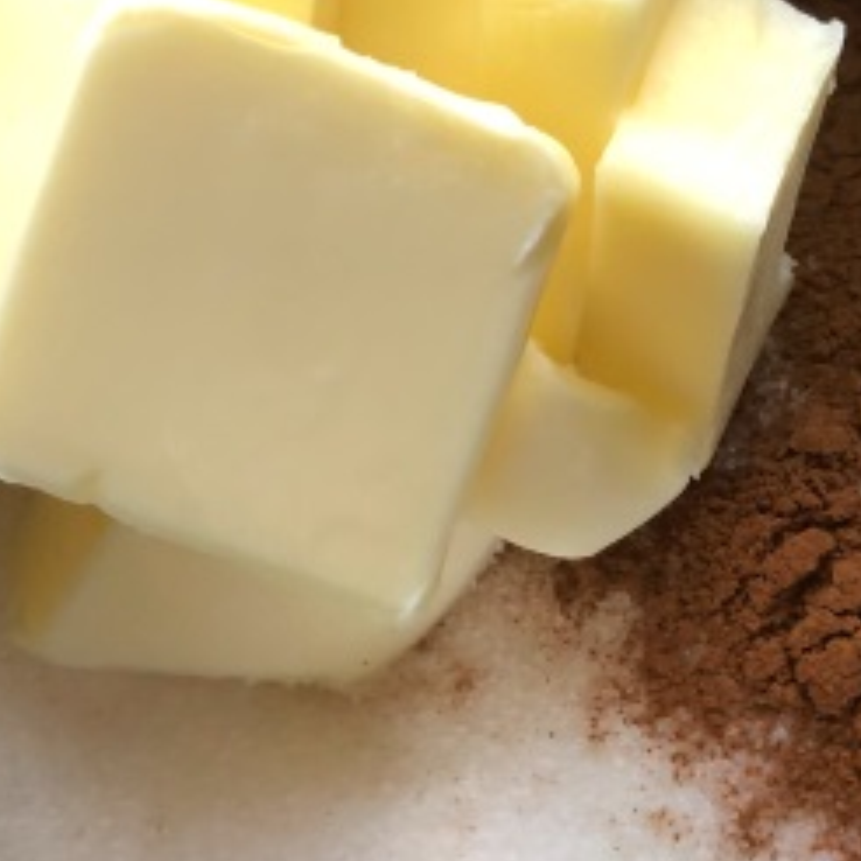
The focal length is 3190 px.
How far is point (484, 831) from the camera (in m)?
0.298
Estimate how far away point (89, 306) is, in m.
0.271
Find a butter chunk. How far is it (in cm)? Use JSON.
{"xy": [264, 295], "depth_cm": 27.2}
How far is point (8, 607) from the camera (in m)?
0.305
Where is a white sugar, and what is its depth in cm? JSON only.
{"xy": [369, 859], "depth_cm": 29.8}
